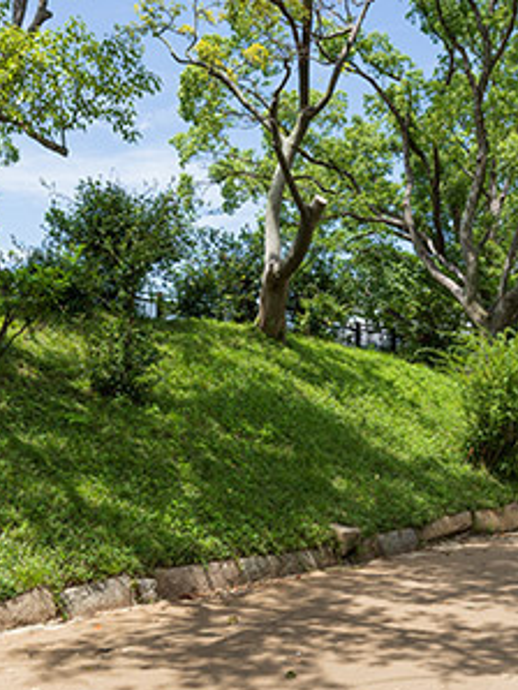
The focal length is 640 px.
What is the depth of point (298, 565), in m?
6.391
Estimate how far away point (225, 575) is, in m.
5.805
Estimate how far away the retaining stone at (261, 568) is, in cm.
610.2
